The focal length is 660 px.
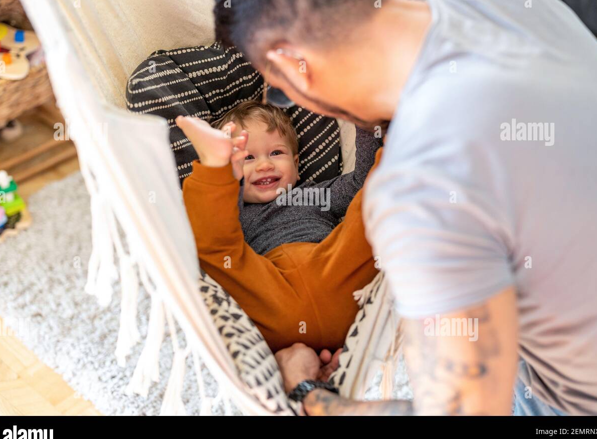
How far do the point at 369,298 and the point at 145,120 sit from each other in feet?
1.53

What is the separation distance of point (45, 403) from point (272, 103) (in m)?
0.95

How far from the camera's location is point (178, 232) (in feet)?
2.80

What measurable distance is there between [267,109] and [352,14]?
77cm

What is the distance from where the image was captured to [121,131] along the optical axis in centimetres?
80

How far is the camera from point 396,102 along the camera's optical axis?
0.79 m

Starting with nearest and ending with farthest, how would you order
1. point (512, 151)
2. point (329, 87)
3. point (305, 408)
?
point (512, 151), point (329, 87), point (305, 408)

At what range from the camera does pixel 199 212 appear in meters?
1.11

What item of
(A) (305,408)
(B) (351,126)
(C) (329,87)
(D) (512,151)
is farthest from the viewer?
(B) (351,126)

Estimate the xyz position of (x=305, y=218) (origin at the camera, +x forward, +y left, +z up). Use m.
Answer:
(1.36, -0.01, 0.00)

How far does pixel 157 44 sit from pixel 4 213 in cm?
69

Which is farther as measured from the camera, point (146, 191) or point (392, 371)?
point (392, 371)

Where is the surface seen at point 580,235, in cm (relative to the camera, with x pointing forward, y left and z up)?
(70, -30, -2)

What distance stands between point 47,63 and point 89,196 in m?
1.19

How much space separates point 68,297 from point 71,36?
0.91 metres

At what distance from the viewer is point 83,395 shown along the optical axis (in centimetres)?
146

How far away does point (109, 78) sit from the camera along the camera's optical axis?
4.36 ft

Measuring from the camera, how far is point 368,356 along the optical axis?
1031mm

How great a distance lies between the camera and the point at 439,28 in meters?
0.73

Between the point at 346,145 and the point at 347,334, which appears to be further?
the point at 346,145

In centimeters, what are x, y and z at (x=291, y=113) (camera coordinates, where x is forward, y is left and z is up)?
(158, 2, 26)

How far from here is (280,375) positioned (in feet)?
3.19

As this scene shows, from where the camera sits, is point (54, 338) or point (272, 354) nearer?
point (272, 354)
